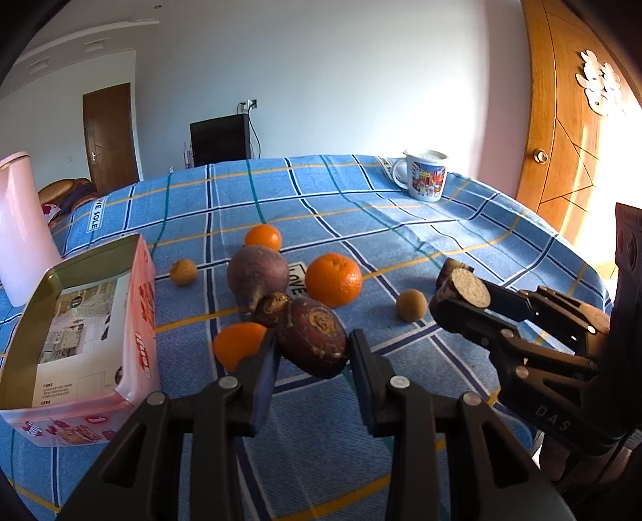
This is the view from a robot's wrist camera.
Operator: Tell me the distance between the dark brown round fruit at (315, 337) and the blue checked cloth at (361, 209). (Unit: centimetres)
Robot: They're about 31.3 cm apart.
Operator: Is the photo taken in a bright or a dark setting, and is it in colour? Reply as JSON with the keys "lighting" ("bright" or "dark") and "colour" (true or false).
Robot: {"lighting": "bright", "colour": true}
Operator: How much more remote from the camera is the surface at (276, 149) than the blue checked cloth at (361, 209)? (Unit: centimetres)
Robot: 115.0 cm farther.
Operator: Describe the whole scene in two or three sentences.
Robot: Black robot grippers reach over a table covered with a blue plaid cloth, where orange citrus fruits, dark purple round items and small brown round items are scattered. A pink-sided box with paper inside sits on the left, near a pale pink jug, and a patterned mug stands at the back. Behind the table are a pale wall, a black screen and wooden doors.
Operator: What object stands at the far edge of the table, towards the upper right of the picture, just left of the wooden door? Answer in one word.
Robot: Mug
